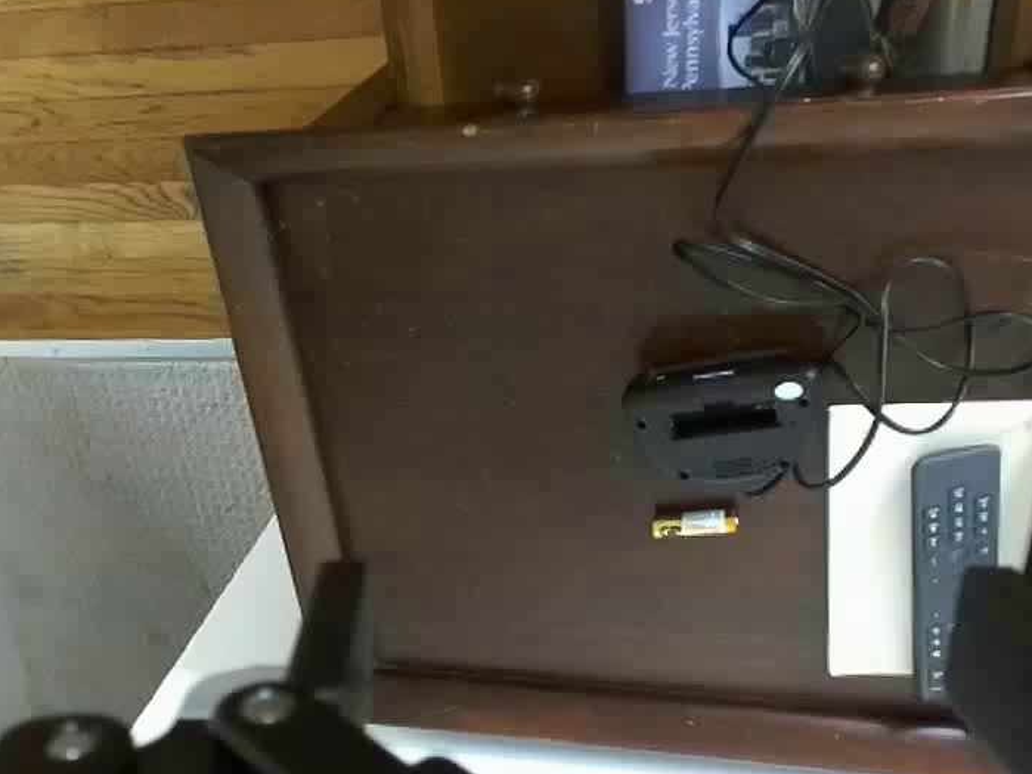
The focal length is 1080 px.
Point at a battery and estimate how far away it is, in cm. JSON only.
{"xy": [703, 522], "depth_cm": 64.8}
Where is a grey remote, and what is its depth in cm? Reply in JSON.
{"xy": [958, 473], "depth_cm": 56.0}
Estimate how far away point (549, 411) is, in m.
0.641
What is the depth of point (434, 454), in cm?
67.9
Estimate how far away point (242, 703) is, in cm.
11.4
